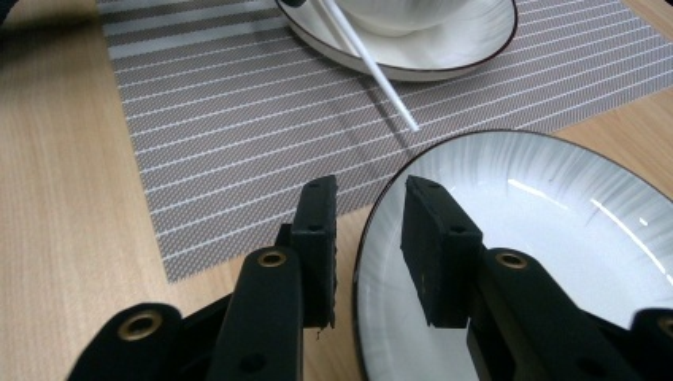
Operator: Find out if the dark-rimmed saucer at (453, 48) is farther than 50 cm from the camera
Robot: Nope.
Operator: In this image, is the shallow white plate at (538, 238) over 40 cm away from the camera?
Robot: Nope.
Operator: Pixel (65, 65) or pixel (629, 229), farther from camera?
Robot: Pixel (65, 65).
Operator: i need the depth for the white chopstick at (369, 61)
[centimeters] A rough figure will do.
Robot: 19 cm.
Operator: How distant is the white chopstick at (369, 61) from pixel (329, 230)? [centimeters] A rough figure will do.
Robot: 14 cm.
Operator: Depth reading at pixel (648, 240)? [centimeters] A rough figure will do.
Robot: 17 cm.
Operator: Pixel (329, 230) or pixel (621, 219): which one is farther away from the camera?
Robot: Pixel (621, 219).
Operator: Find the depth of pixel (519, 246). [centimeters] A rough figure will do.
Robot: 18 cm.
